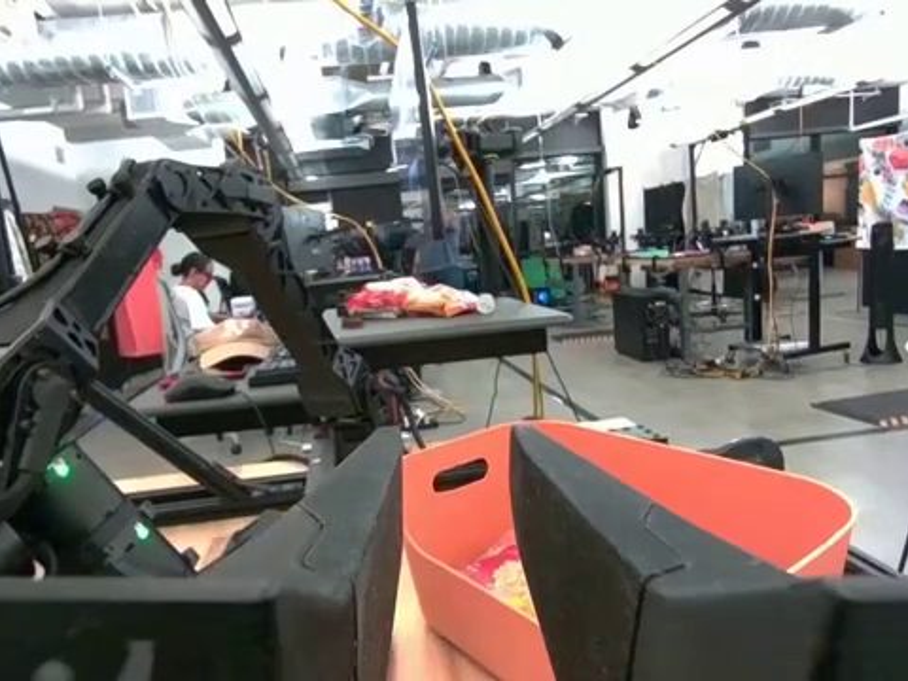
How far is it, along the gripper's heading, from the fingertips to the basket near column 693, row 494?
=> Around 27.1 cm.
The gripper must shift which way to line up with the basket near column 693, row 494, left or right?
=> Right.
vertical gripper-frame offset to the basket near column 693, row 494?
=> Down by 19.6 cm.
